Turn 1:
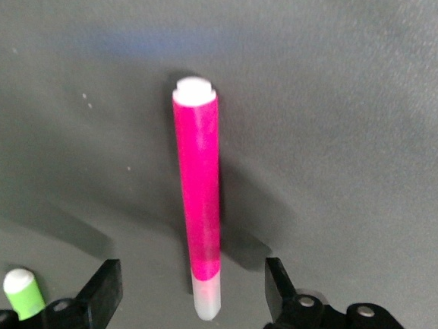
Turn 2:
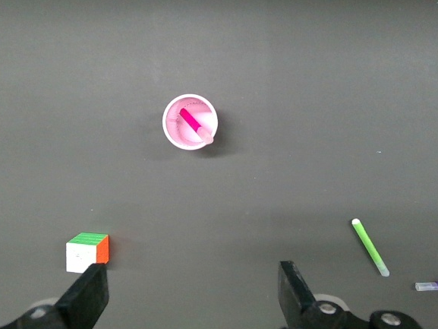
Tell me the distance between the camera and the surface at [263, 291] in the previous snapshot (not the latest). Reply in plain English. The z-distance from the camera to the surface at [263, 291] in the previous snapshot (not the latest) is 16.3 cm.
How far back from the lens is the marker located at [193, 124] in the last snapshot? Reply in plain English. The distance between the lens and the marker located at [193, 124] in the last snapshot is 49.8 cm.
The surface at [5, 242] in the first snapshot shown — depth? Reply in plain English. The surface at [5, 242] in the first snapshot shown lies at roughly 16.0 cm from the camera.
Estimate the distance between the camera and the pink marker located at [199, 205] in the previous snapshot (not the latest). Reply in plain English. Looking through the camera, the pink marker located at [199, 205] in the previous snapshot (not the latest) is about 11.4 cm away.
